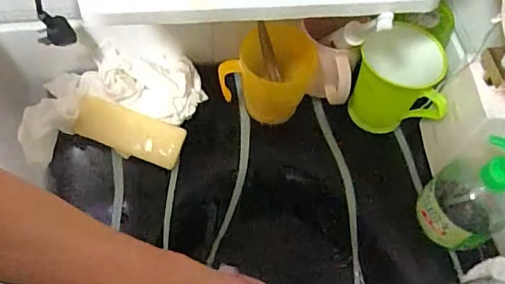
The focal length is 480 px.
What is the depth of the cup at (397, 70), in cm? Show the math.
Edge pixels: (394, 21), (394, 130)
True size: about 13.6 cm
Size in pixels = 130 - 21 = 109 px
Distance = focal length * true size / size in pixels = 480 * 13.6 / 109 = 59.9 cm
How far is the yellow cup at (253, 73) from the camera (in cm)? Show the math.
Edge pixels: (302, 29), (247, 111)
True size: about 12.5 cm
Size in pixels = sqrt((302 - 247)^2 + (111 - 29)^2) = 99 px
Distance = focal length * true size / size in pixels = 480 * 12.5 / 99 = 60.6 cm
